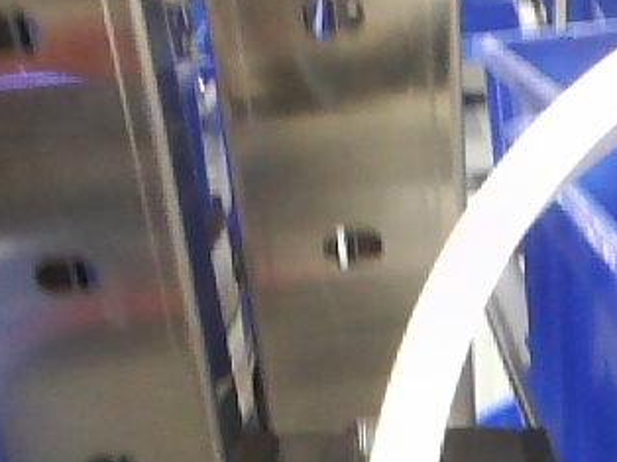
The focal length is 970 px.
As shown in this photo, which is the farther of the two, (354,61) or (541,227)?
(541,227)

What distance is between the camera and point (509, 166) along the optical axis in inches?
4.36

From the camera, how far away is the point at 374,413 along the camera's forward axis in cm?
22.2

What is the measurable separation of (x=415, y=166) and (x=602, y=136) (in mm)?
84

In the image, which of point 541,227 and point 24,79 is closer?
point 24,79

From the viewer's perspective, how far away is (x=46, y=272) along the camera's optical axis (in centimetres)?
20.3

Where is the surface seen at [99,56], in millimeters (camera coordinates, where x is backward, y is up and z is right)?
(-182, 32, -38)

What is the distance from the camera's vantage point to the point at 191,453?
0.224 meters

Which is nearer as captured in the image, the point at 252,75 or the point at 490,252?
the point at 490,252

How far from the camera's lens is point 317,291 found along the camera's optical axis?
0.206 m

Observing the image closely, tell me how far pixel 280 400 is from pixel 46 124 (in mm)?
78

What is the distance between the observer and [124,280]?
0.668 feet

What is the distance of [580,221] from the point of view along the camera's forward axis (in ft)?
1.266

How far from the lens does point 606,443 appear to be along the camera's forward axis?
1.337 feet

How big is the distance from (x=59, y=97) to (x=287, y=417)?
0.086m

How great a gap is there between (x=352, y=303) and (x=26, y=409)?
0.075 m

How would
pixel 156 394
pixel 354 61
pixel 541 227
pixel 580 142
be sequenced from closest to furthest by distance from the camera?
pixel 580 142
pixel 354 61
pixel 156 394
pixel 541 227

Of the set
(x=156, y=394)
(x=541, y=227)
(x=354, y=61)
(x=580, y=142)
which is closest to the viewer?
(x=580, y=142)

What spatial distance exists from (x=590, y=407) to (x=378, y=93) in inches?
11.26

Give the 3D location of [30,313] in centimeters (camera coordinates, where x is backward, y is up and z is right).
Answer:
(-20.8, -1.7, -5.7)

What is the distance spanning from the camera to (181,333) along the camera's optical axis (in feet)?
0.686

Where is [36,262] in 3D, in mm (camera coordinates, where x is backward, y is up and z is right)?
(-202, -6, -54)

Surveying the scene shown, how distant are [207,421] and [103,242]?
48mm
